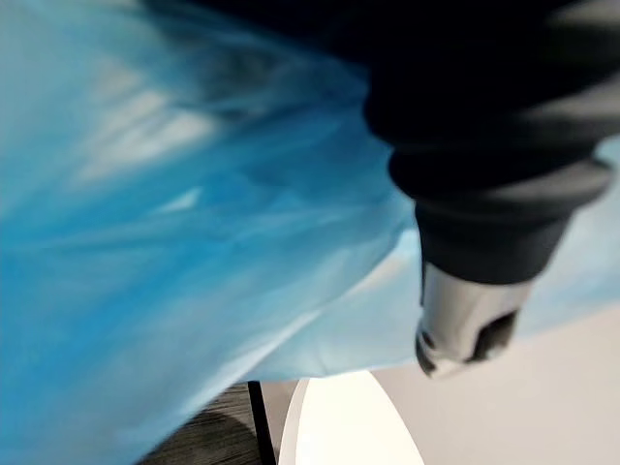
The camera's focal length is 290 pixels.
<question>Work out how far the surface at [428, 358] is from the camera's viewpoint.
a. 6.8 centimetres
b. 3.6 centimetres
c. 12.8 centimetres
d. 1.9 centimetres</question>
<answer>c.</answer>
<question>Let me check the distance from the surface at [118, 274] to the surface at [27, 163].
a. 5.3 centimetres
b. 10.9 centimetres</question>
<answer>a.</answer>
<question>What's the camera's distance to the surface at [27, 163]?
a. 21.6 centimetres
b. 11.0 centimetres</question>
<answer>b.</answer>
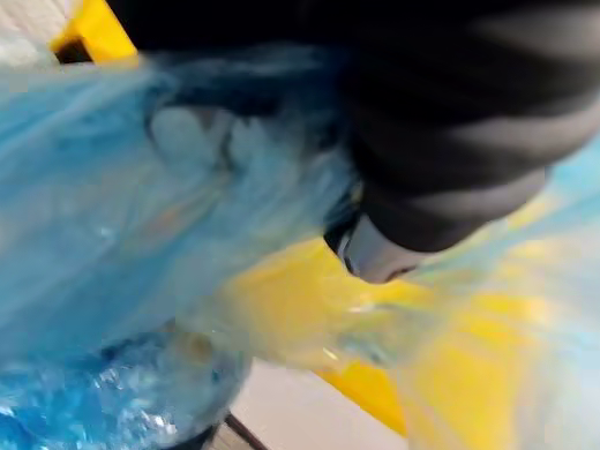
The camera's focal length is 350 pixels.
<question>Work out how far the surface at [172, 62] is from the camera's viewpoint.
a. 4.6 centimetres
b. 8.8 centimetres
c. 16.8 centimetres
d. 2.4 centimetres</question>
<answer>b.</answer>
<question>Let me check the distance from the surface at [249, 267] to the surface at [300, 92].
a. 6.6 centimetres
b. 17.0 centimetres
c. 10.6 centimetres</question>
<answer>a.</answer>
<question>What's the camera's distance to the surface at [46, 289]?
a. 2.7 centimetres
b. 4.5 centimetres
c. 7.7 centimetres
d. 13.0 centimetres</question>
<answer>d.</answer>
